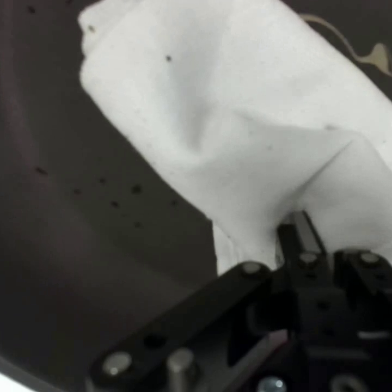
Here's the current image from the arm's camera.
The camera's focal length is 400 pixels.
Query: Say which is more distant from the camera: pixel column 80, row 24 or pixel column 52, row 172.
Result: Pixel column 52, row 172
Query: how far is pixel column 33, row 249 from pixel column 80, row 24 in real life
Result: 9.8 centimetres
Query: At what distance from the camera does pixel column 147, row 207 appear?
Result: 19.6 centimetres
Query: Tell me how far into the scene pixel column 33, row 249 sits, measured from the camera.
Result: 18.6 centimetres
Query: 9 centimetres — is pixel column 264, row 174 closer than that to the camera? Write 1 for yes and 0 for no.
Result: 0
Query: Is pixel column 379, row 179 nearer to the camera than pixel column 208, row 259, or the other way round?
Result: Pixel column 379, row 179
Query: For the log: distance between pixel column 147, row 207 and pixel column 52, row 172?
Result: 4.5 centimetres
